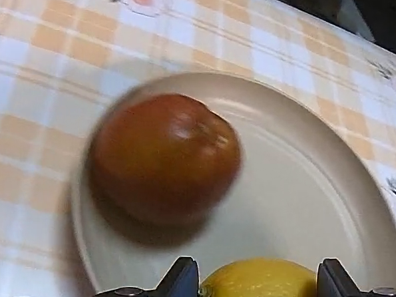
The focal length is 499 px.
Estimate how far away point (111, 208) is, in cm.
22.8
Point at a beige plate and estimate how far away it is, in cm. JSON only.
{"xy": [319, 181], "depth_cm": 31.9}
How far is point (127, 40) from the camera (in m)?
0.313
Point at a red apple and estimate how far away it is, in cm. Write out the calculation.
Location: (166, 168)
Edge pixels: (103, 120), (222, 199)
Apparent span = sqrt((222 - 103)^2 + (199 - 120)^2) = 143 px
Actual span ≈ 6.4 cm
Distance from the camera = focal length * actual span / apparent span = 499 * 6.4 / 143 = 22.3 cm
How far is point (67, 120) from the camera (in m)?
0.255
